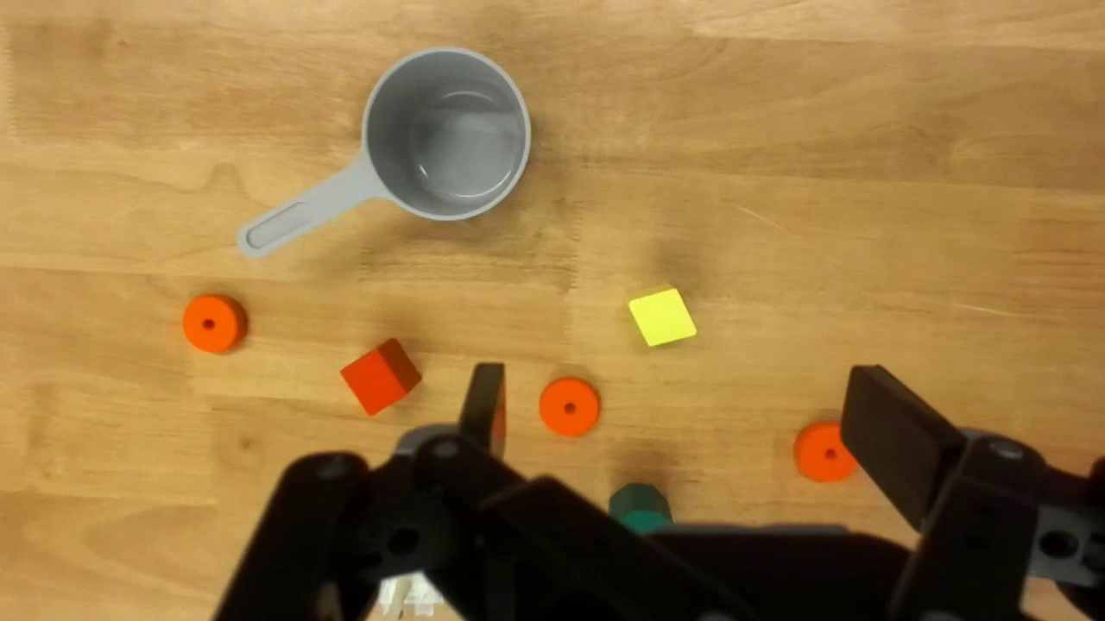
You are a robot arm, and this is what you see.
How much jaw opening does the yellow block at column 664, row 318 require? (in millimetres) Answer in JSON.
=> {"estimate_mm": 30}
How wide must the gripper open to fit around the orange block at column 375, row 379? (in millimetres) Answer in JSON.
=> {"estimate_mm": 39}
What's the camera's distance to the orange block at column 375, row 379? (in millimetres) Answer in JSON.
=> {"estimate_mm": 366}
